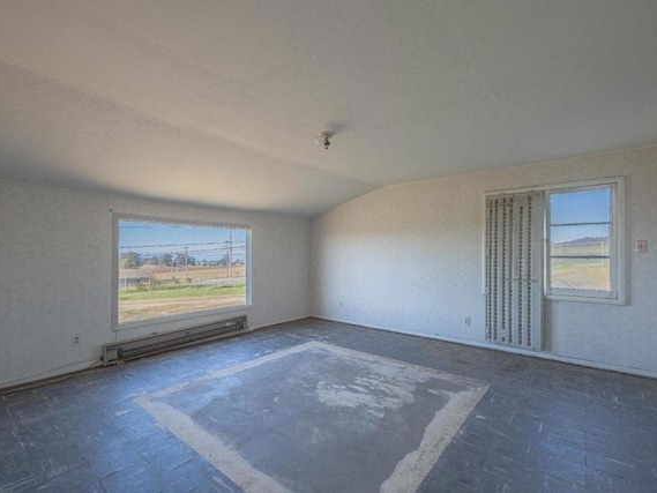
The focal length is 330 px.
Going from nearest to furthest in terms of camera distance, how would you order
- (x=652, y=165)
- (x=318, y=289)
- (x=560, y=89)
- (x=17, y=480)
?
(x=17, y=480)
(x=560, y=89)
(x=652, y=165)
(x=318, y=289)

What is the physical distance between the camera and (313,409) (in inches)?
112

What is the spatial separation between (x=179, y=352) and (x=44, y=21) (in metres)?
3.86

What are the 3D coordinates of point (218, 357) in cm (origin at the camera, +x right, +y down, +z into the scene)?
(-143, 144, 424)

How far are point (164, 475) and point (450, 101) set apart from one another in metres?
3.24

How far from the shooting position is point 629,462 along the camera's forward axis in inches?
83.4

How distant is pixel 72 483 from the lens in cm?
193

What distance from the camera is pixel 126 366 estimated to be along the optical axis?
3912 mm

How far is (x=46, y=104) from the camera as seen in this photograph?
7.83 ft

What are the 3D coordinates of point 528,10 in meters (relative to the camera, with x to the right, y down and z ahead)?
(0.96, -1.14, 1.58)

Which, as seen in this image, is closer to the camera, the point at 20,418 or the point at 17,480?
the point at 17,480

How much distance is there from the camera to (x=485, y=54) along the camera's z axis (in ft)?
6.30

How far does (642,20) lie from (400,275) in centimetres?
420

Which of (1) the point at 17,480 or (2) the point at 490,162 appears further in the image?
(2) the point at 490,162

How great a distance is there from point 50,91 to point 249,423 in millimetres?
2840

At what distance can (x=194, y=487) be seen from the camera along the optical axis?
1901 mm

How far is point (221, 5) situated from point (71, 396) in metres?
3.57

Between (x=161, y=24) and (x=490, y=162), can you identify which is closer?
(x=161, y=24)

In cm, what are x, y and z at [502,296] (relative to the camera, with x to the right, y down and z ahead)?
(234, 67, 439)

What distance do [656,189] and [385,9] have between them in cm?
383

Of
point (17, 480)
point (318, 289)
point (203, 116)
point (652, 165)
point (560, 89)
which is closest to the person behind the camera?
point (17, 480)

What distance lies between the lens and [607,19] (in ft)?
5.33

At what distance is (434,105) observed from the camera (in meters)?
2.61
